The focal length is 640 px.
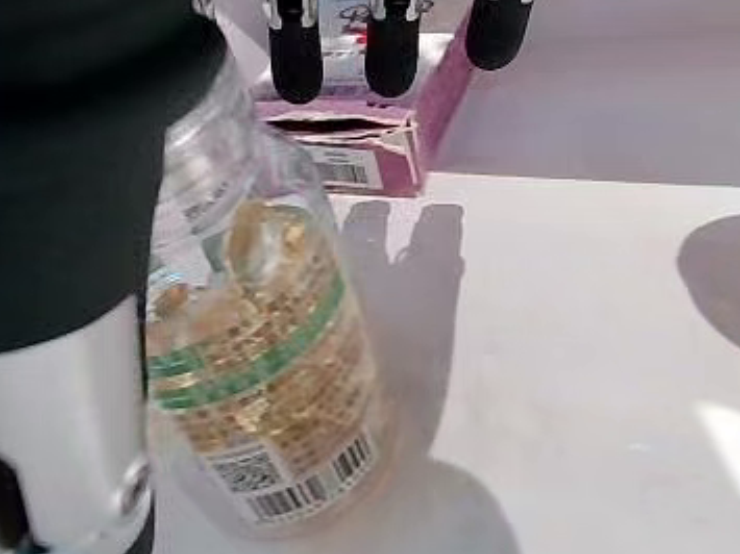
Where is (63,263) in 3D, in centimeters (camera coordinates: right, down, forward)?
(-2.5, -0.1, 5.2)

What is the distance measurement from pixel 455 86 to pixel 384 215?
0.255ft

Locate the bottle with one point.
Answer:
(261, 348)

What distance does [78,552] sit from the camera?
0.072 meters

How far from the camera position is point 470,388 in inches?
6.76

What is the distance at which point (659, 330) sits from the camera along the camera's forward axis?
0.559 feet

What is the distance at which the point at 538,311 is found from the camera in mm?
184

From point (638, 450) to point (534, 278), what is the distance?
59mm

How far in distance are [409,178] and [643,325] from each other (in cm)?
9.0

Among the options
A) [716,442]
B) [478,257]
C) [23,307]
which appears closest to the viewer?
[23,307]

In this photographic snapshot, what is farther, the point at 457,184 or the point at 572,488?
the point at 457,184

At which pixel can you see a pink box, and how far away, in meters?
(370, 119), 0.206 meters

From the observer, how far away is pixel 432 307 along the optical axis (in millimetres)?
194

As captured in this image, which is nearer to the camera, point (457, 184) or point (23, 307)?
point (23, 307)

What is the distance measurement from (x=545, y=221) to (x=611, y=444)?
80mm

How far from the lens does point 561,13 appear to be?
0.999ft

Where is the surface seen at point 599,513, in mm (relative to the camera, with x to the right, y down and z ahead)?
(49, 50, 143)

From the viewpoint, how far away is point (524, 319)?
0.183 m

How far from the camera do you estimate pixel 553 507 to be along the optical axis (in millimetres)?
146
